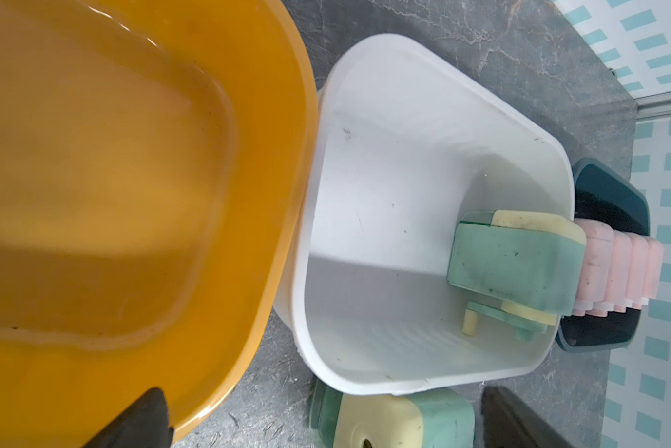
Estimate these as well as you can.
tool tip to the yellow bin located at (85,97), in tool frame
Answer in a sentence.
I'd say 4.0 inches to the left, 2.8 inches up and 3.4 inches forward.
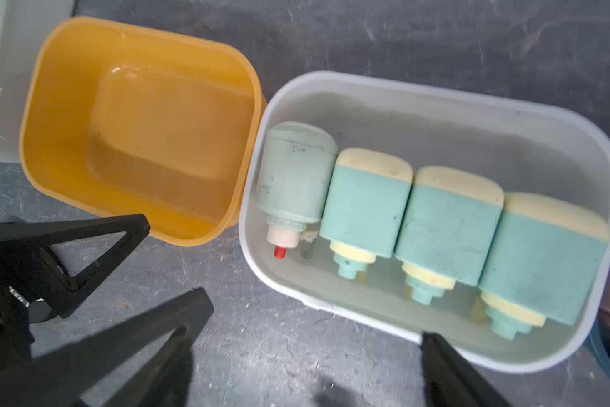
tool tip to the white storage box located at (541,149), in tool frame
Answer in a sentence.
I'd say 7.1 inches to the right, 0.9 inches up and 5.8 inches forward.
